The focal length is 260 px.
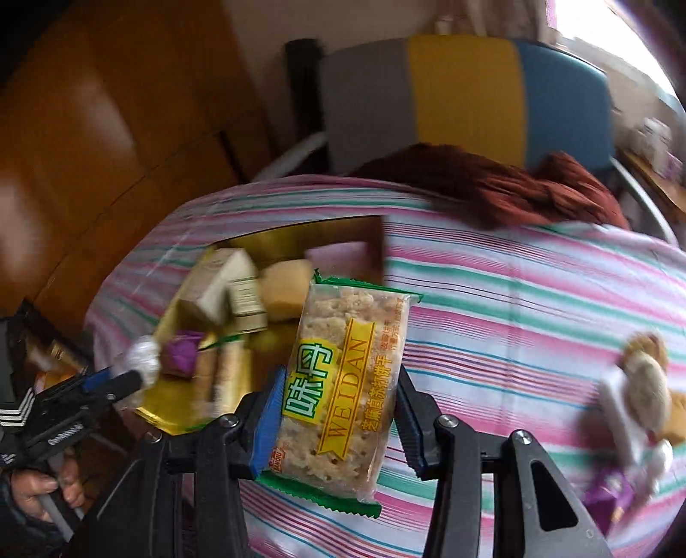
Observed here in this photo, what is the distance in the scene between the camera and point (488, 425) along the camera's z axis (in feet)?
0.56

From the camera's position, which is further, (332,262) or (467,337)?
(332,262)

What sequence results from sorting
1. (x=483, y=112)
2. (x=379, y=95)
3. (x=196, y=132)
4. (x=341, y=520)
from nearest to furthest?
(x=341, y=520), (x=483, y=112), (x=379, y=95), (x=196, y=132)

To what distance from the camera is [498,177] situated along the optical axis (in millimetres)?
299

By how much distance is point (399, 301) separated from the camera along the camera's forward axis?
0.383ft

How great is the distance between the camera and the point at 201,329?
32.1 cm

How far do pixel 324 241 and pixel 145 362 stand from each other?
0.26 m

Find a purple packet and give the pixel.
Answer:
(609, 498)

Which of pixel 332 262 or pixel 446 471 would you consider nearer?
pixel 446 471

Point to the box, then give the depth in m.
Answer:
(172, 412), 0.250 m

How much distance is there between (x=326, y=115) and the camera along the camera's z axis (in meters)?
0.85

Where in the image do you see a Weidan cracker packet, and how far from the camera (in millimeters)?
(347, 386), 104 millimeters

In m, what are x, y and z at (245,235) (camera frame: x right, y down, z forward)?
(-0.131, -0.094, 0.359)

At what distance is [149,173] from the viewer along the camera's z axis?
0.74 meters

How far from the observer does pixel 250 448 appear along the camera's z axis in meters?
0.07

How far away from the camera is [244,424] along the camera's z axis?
0.247 feet

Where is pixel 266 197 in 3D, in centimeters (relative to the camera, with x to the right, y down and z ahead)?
(-16.2, -23.6, 55.9)

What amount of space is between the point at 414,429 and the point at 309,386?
49mm

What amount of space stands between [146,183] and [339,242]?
3.012 feet

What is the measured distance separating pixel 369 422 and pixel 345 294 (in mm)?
58
